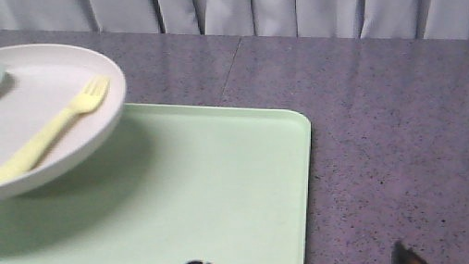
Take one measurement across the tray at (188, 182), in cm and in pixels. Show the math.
Real span ≈ 26.4 cm
Edges: (21, 196), (305, 210)
Apparent span = √((305 - 21)² + (210 - 196)²) = 284 px
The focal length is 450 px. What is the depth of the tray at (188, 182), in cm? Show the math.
Distance from the camera = focal length · real span / apparent span = 450 · 26.4 / 284 = 41.8 cm
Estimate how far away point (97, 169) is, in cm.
45.9
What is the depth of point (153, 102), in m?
0.567
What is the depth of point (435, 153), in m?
0.487
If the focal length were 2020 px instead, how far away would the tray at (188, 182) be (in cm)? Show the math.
Distance from the camera = focal length · real span / apparent span = 2020 · 26.4 / 284 = 187.8 cm
